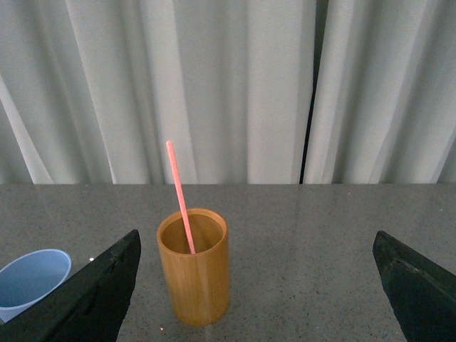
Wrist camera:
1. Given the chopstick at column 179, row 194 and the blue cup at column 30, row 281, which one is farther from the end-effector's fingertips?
The blue cup.
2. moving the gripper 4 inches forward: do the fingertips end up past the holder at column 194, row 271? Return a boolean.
False
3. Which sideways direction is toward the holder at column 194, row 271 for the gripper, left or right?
Left.
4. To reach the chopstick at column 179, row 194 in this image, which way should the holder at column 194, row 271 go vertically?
Up.
